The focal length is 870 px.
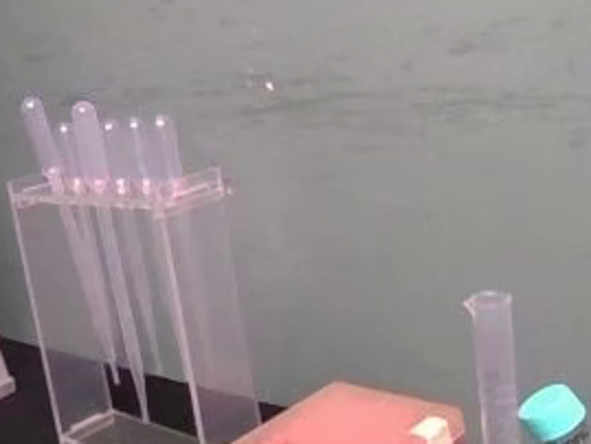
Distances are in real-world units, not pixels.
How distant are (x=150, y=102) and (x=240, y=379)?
1.905 ft

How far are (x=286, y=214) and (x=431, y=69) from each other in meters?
0.234

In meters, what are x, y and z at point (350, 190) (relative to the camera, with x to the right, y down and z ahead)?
(0.050, -0.031, 0.861)

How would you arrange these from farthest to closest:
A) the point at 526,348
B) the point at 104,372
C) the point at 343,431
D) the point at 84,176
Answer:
the point at 526,348
the point at 104,372
the point at 84,176
the point at 343,431

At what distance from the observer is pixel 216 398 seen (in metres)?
0.481

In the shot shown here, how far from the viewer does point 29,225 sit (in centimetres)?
54.8

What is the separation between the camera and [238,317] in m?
0.496

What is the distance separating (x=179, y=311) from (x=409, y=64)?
401 mm

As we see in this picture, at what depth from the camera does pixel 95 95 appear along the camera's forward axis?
1.071 metres

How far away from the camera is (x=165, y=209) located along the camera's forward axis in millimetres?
452

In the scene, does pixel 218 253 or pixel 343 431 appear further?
pixel 218 253

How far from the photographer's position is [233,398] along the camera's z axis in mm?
492

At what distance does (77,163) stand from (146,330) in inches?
4.63

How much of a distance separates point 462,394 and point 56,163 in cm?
47.6

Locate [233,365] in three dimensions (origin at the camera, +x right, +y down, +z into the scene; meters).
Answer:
(-0.036, 0.082, 0.493)

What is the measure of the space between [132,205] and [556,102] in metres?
0.384

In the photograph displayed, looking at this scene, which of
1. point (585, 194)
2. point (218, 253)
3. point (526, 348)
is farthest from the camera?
point (526, 348)

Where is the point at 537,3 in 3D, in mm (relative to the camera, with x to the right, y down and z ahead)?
(182, -168, 697)

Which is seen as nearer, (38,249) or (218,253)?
(218,253)

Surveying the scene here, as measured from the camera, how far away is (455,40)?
0.747 m

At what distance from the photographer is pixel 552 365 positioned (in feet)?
2.554

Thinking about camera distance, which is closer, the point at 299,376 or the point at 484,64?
the point at 484,64

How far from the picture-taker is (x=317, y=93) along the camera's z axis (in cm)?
85.3
